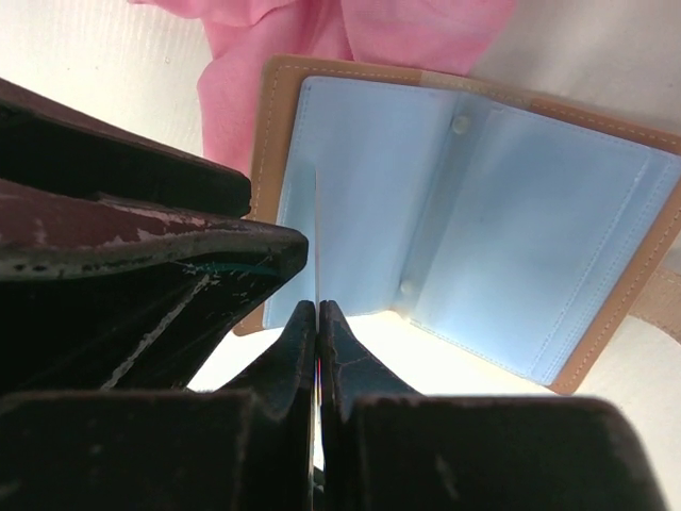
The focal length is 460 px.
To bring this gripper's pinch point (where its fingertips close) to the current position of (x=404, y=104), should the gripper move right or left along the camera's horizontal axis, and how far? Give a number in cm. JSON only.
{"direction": "right", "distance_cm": 2.9}

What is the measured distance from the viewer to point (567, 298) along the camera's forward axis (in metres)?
0.17

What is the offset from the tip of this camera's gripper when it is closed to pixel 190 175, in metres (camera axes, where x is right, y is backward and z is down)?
(-0.030, 0.036, -0.037)

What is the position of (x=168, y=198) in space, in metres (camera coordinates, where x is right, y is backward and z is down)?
(-0.042, -0.111, -0.014)

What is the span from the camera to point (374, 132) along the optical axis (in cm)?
15.5

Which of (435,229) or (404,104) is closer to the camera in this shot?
(404,104)

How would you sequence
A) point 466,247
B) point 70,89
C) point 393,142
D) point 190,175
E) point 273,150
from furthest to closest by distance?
point 70,89 → point 466,247 → point 393,142 → point 273,150 → point 190,175

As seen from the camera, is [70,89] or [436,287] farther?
[70,89]

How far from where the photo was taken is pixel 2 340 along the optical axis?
64mm

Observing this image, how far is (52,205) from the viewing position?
60mm

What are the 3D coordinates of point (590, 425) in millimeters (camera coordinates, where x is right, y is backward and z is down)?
(18, -33, 12)

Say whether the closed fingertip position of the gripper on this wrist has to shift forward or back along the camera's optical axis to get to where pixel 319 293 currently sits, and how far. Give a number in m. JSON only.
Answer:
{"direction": "forward", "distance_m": 0.023}

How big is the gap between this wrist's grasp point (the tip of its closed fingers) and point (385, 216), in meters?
0.05

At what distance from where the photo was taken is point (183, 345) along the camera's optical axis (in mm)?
101

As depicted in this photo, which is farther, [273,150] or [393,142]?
[393,142]

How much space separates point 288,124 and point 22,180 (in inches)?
2.92

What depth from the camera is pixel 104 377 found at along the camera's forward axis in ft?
0.26

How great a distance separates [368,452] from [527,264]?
0.15m

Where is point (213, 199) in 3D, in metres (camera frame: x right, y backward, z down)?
(-0.035, -0.124, -0.015)

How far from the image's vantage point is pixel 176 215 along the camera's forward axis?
0.08m

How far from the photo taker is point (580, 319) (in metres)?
0.17

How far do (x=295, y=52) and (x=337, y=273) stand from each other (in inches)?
3.30

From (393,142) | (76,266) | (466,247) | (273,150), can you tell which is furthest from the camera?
(466,247)

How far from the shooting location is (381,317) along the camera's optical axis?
217 mm

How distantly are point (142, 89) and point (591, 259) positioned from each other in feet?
0.66

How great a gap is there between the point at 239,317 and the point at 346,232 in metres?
0.07
